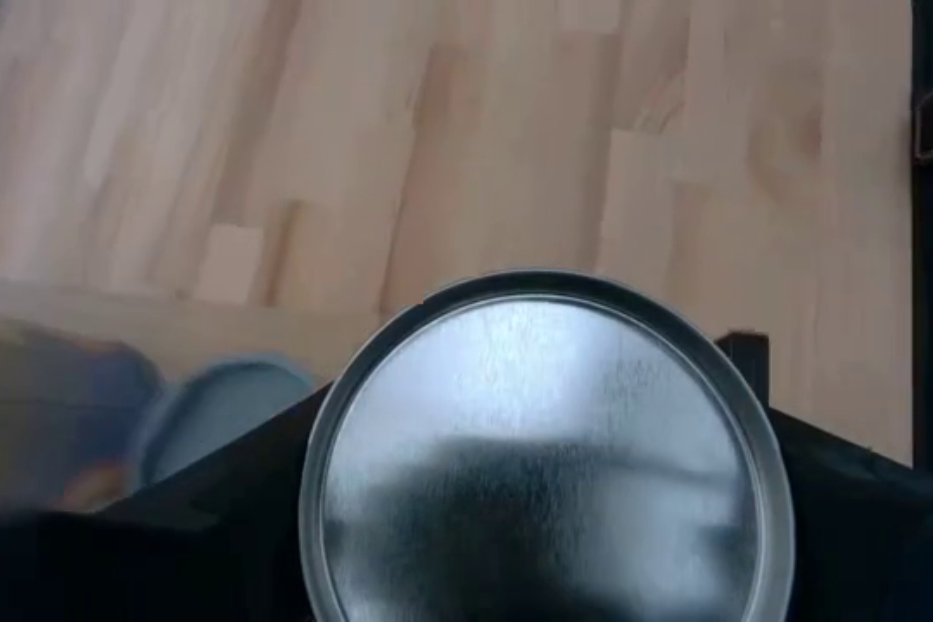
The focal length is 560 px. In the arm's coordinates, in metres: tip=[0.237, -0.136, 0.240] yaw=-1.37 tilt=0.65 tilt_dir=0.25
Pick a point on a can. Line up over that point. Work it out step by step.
Can: at (543, 453)
Where the gripper would land: (534, 413)
Offset right in the picture: about 0.000 m
Offset up in the picture: about -0.009 m
Picture right, in the arm's axes = (cos(yaw), sin(yaw)) = (cos(-1.37), sin(-1.37)) = (0.199, -0.980)
Picture up, in the arm's axes = (-sin(yaw), cos(yaw)) = (0.980, 0.199)
Move = offset right * picture right + offset up * picture up = 0.000 * (0.199, -0.980) + (-0.009) * (0.980, 0.199) = (-0.009, -0.002) m
Target = tip + move = (0.237, -0.136) + (-0.009, -0.002) = (0.228, -0.138) m
Distance to move = sqrt((-0.009)^2 + (-0.002)^2) = 0.009 m
Lined up before the move (within 0.02 m)? 0.009 < 0.02, so yes
